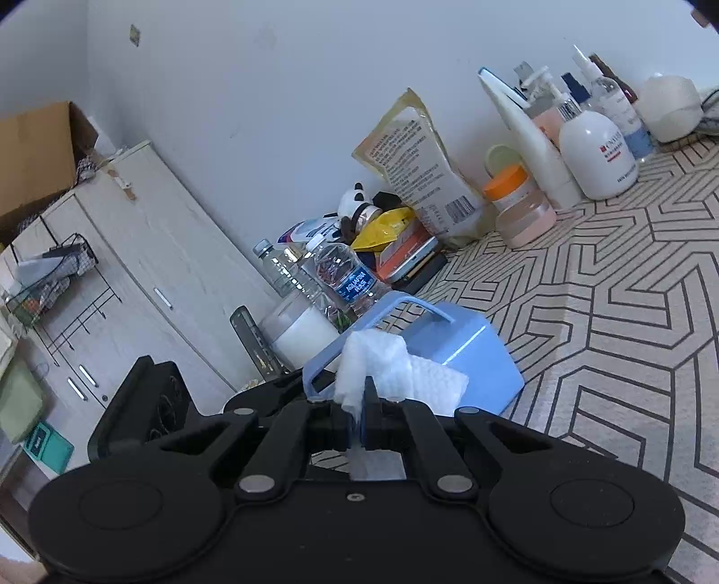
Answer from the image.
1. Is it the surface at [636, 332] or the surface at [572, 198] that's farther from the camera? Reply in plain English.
Of the surface at [636, 332] and the surface at [572, 198], the camera is farther from the surface at [572, 198].
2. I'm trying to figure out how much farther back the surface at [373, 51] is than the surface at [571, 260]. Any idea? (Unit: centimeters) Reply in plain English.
The additional distance from the camera to the surface at [373, 51], beyond the surface at [571, 260], is 21.6 cm.
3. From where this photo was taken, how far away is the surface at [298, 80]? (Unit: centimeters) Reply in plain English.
The picture puts the surface at [298, 80] at a depth of 54.6 cm.
